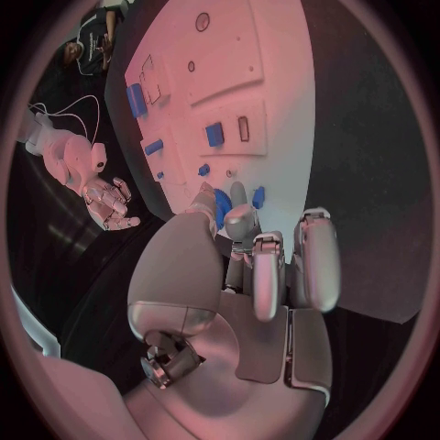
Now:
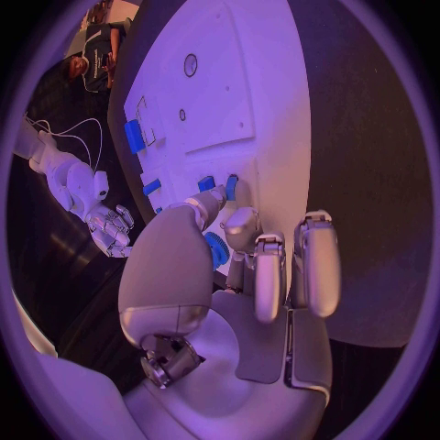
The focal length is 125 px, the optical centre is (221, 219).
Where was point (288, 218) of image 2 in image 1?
[297, 160]
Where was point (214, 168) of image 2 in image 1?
[222, 114]
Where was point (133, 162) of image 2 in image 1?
[132, 131]
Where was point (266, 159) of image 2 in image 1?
[275, 101]
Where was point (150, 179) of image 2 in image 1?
[152, 140]
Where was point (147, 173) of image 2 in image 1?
[147, 137]
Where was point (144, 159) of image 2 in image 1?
[145, 124]
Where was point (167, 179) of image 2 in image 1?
[170, 138]
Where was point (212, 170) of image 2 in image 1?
[220, 117]
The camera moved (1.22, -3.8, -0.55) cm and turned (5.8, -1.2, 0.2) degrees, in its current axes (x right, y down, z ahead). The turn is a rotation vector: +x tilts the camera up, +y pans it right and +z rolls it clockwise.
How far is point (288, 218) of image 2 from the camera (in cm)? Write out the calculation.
In image 1: (297, 160)
Lens distortion: too large to triangulate
Depth ≈ 12.1 cm
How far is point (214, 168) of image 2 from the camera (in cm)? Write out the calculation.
In image 1: (222, 114)
Lens distortion: too large to triangulate
Depth ≈ 14.2 cm
